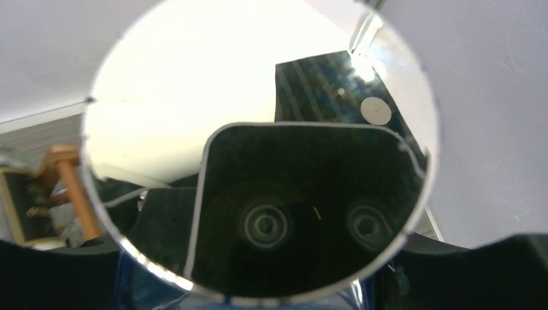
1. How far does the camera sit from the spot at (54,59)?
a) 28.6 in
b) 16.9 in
b) 16.9 in
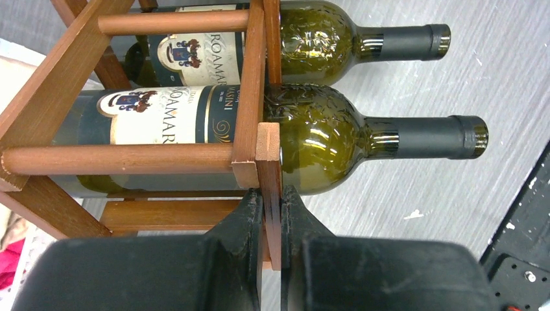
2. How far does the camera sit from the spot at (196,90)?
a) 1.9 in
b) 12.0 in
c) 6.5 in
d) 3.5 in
c) 6.5 in
